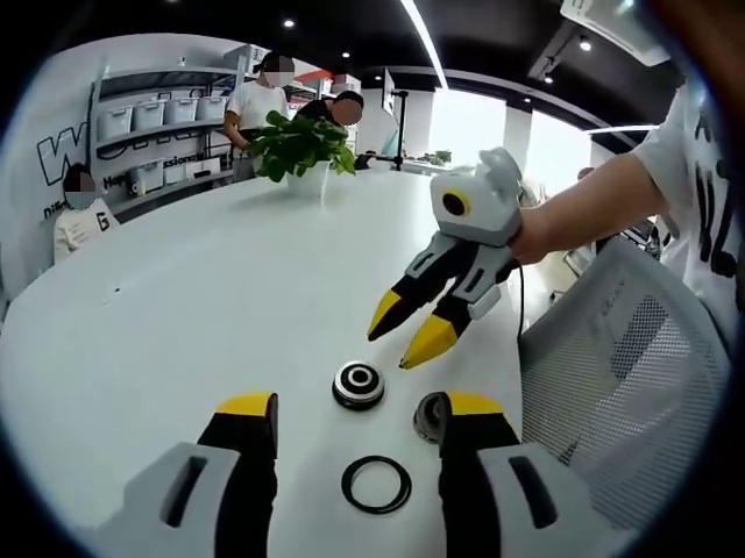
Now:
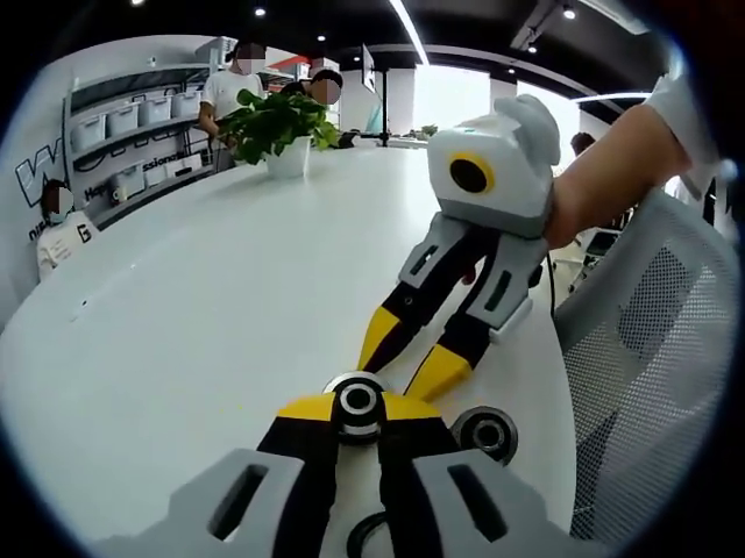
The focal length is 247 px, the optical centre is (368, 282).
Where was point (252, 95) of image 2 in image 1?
[279, 116]
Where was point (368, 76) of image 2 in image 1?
[388, 99]
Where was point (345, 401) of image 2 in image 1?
[351, 378]
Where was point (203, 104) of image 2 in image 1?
[229, 112]
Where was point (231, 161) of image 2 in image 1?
[251, 171]
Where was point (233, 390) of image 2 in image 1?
[264, 367]
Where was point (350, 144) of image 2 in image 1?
[366, 166]
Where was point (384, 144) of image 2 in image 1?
[398, 168]
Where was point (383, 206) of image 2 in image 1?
[390, 234]
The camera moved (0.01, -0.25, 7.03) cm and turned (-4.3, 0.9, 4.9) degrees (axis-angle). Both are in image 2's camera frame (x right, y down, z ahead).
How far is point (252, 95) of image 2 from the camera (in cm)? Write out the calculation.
In image 1: (279, 116)
Lens distortion: too large to triangulate
Estimated depth ≈ 50.3 cm
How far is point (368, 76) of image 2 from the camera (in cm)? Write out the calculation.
In image 1: (388, 99)
Lens distortion: too large to triangulate
Estimated depth ≈ 141.9 cm
